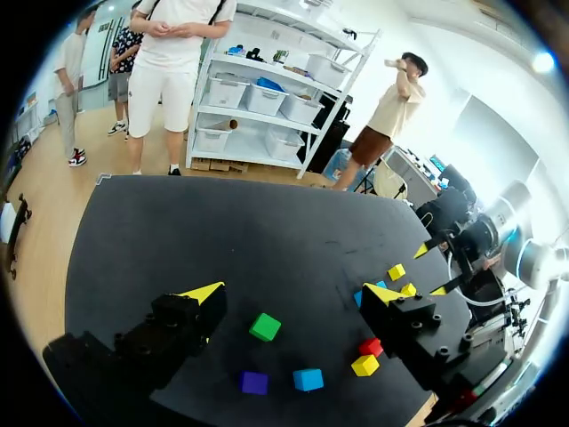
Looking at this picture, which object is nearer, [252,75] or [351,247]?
[351,247]

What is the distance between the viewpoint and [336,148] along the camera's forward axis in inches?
78.24

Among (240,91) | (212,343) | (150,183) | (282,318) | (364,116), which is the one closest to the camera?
(212,343)

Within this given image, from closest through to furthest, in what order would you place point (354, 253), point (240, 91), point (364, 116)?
point (354, 253) < point (240, 91) < point (364, 116)

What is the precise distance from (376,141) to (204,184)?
1.346m

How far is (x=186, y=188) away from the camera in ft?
1.137

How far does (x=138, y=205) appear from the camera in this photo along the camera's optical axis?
0.266 meters

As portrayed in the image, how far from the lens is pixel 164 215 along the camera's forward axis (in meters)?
0.284

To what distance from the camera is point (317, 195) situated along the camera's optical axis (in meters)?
0.522

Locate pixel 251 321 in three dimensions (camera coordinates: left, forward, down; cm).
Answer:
(6.1, 23.8, 15.2)

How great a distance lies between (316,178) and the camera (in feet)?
6.955

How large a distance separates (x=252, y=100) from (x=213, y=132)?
1.303ft

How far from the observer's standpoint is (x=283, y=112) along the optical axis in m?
1.456

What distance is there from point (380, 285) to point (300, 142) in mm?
1600

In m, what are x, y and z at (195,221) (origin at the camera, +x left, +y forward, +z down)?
(0.178, 0.308, 0.007)

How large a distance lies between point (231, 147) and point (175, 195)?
4.579ft

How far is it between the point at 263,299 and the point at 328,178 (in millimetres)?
2132

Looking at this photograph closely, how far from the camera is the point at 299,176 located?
76.61 inches

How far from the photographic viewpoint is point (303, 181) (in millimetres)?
1976

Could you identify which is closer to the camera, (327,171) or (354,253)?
(354,253)

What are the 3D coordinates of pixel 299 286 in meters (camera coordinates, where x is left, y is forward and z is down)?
(-0.011, 0.311, 0.119)

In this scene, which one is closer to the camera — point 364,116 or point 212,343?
point 212,343

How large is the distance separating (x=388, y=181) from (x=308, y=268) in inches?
62.82
